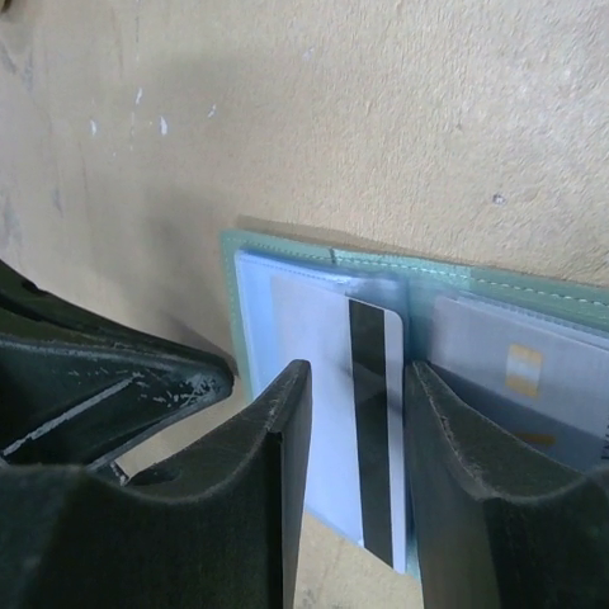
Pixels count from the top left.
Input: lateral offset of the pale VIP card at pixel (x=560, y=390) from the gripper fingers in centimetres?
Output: Approximately 4 cm to the right.
